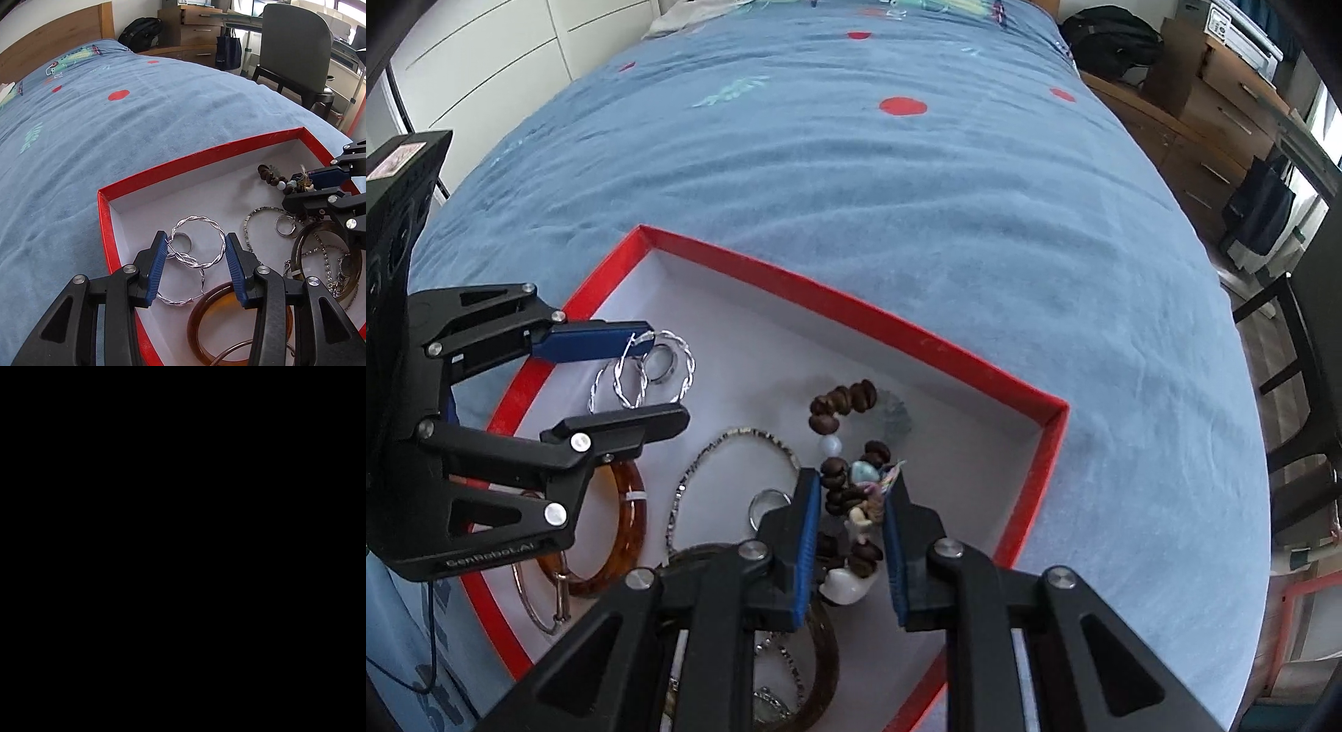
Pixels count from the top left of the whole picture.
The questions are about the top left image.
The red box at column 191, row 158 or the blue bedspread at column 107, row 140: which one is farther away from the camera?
the blue bedspread
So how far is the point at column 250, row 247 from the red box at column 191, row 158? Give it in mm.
82 millimeters
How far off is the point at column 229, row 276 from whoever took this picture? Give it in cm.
10.7 centimeters
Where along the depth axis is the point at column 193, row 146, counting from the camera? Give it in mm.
181 millimeters
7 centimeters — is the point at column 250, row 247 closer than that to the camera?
no
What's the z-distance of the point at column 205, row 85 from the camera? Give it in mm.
284 millimeters
